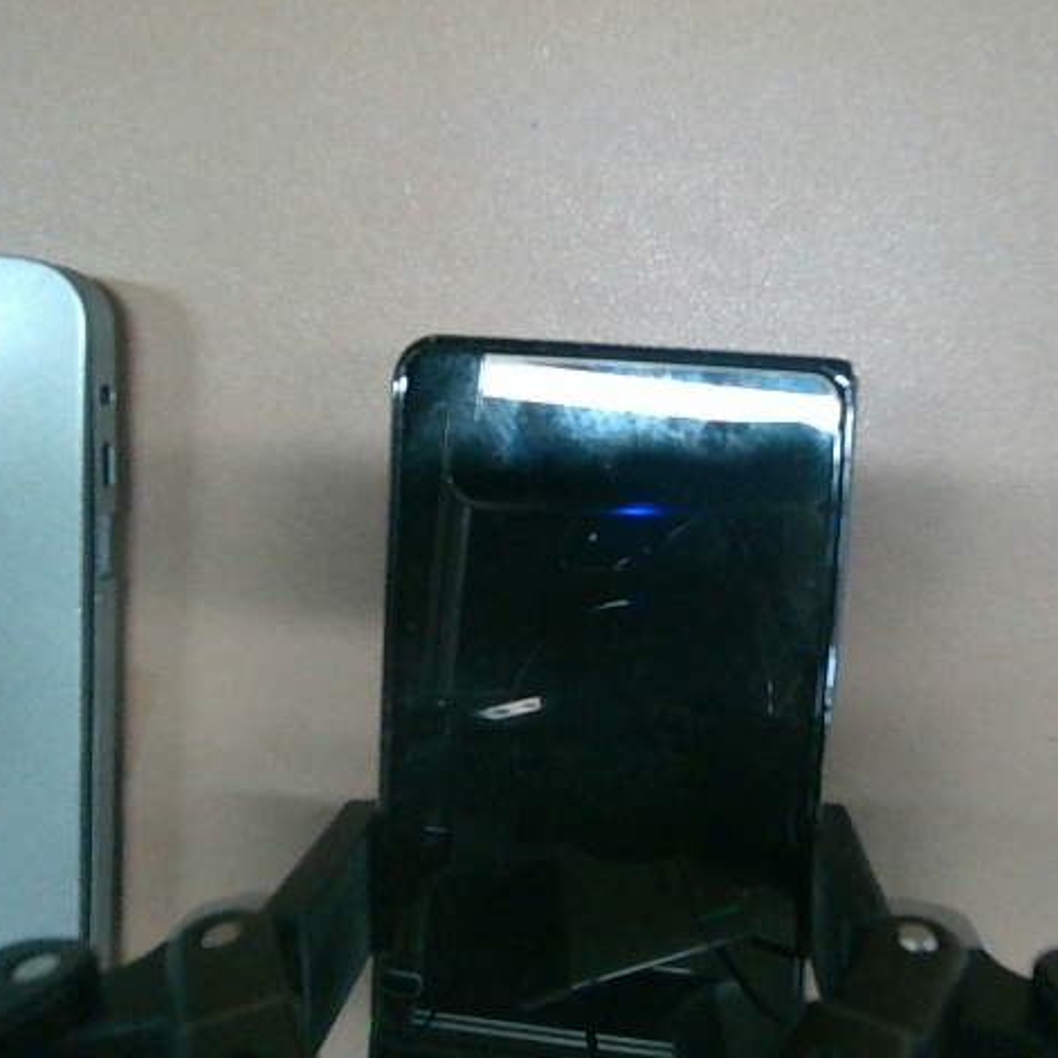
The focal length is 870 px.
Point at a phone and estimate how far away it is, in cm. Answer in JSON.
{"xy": [616, 517], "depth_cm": 13.3}
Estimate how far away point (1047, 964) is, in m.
0.103
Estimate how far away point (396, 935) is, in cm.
13.9
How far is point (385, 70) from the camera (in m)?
0.150
